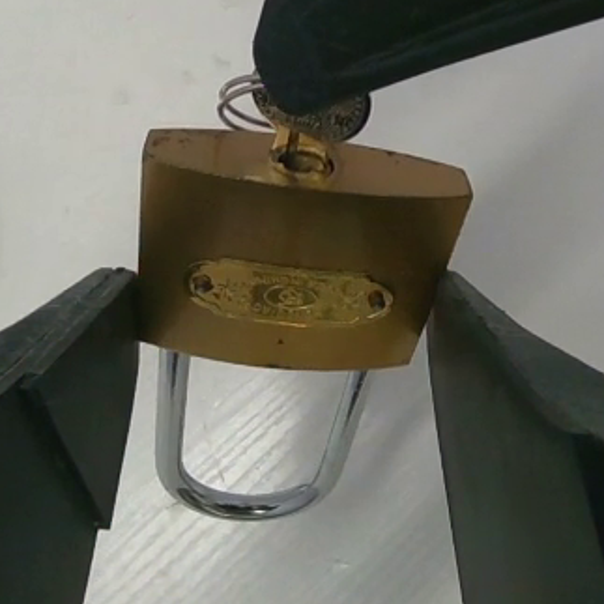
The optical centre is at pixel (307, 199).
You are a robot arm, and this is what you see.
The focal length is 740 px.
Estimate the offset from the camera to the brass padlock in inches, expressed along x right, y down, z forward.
(-0.1, 0.3, 4.9)
